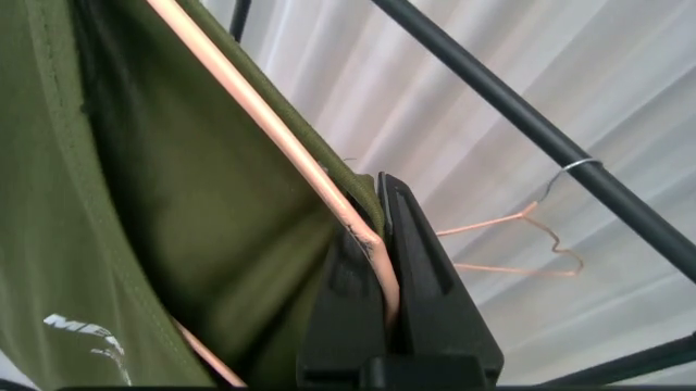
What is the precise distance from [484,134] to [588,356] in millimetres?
758

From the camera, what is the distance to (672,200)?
0.805 m

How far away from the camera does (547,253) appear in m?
1.023

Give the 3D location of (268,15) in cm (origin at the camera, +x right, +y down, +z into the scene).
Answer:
(-28.8, -68.7, 133.7)

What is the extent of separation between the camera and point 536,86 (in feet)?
2.904

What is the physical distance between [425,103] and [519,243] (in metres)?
0.520

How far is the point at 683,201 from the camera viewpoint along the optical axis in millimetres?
794

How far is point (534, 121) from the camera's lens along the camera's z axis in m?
0.346

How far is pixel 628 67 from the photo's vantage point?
2.519ft

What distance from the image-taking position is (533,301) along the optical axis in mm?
1102

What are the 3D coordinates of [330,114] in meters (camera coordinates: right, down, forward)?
(-0.051, -0.309, 1.352)

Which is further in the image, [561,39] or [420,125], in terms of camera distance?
[420,125]

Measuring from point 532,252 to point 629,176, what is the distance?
33.0cm

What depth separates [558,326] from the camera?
3.545 ft

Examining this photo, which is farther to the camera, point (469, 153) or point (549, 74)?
point (469, 153)

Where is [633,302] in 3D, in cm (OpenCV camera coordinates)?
(78.7, 29.3, 92.9)

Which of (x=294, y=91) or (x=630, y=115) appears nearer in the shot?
(x=630, y=115)

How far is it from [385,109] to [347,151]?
0.241m

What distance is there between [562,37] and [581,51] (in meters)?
0.054

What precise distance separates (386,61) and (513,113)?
0.850 metres

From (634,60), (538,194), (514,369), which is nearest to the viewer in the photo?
(634,60)

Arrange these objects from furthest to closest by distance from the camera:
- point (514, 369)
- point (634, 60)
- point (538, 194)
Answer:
1. point (514, 369)
2. point (538, 194)
3. point (634, 60)

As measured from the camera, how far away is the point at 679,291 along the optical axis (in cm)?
86.0
